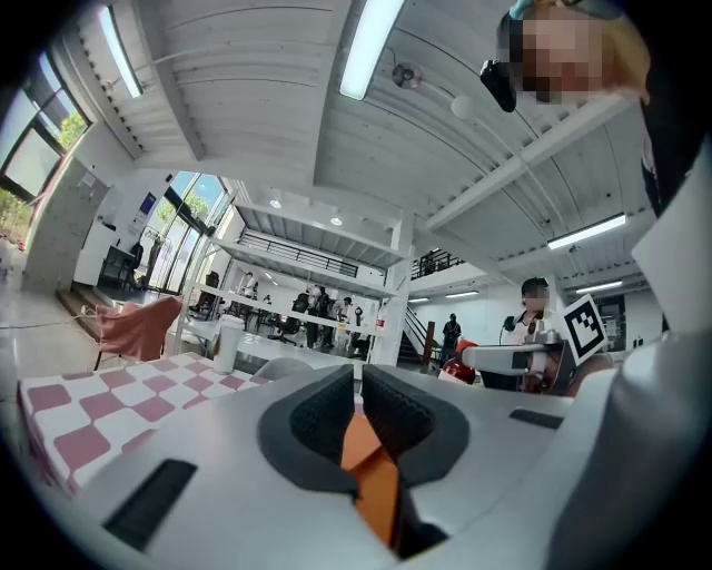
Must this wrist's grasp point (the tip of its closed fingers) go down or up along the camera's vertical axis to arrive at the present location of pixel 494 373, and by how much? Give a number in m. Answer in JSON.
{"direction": "down", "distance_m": 0.057}

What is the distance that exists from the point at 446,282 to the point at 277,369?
4.904 meters

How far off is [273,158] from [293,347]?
2485mm

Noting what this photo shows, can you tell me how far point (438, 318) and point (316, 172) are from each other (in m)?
5.789

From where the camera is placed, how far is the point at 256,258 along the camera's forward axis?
1.555 meters

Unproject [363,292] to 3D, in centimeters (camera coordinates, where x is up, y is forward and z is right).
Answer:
(-9.0, 198.0, 8.0)

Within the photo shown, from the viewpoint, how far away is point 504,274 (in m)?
3.070

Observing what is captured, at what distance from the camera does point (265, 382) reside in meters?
0.505

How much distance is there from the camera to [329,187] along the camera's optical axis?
2.173 metres

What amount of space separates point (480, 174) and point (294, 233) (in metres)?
2.253

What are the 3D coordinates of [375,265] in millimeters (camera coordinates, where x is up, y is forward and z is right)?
(257, 2229, 255)

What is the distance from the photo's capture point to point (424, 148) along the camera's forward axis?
4.673 ft

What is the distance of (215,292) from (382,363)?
1.796m

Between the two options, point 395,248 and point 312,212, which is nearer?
point 395,248

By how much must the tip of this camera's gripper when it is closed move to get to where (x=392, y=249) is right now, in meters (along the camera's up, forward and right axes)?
(0.421, 1.620, 0.369)

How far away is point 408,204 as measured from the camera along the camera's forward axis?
232.4cm

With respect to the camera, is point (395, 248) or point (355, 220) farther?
point (355, 220)

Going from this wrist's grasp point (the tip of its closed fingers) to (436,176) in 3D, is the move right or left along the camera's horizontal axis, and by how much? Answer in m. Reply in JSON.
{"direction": "right", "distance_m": 0.969}

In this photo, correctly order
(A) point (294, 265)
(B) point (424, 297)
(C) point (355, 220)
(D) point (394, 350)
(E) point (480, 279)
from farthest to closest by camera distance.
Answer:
(C) point (355, 220), (B) point (424, 297), (E) point (480, 279), (D) point (394, 350), (A) point (294, 265)

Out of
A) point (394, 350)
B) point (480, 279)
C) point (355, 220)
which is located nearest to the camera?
point (394, 350)

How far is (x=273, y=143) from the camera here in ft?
5.264

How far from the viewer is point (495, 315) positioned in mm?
3863

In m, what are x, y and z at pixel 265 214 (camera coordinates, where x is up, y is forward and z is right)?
(0.685, 1.448, -0.886)

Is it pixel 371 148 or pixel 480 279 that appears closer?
pixel 371 148

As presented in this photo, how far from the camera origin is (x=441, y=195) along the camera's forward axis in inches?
78.44

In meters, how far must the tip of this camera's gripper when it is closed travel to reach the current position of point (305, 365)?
0.808

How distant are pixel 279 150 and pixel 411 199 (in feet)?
6.307
